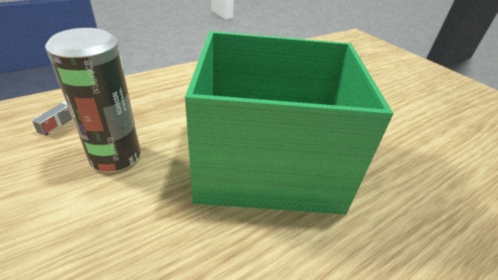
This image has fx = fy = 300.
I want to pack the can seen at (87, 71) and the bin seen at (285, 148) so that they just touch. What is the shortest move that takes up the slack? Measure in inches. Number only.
3

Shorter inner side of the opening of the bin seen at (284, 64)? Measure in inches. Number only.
5

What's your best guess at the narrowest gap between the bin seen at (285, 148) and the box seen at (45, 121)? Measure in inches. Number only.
6

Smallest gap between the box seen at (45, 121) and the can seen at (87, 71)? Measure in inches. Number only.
3

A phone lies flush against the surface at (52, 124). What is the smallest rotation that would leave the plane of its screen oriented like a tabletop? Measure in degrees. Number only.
90

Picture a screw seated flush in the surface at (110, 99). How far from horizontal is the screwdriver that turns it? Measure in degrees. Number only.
0

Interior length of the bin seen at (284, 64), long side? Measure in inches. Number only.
6

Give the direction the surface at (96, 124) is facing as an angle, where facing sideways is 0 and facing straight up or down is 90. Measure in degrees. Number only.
0

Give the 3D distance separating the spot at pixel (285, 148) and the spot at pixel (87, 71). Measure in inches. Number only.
7

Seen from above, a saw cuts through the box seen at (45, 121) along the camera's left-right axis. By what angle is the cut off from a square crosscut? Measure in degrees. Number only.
18

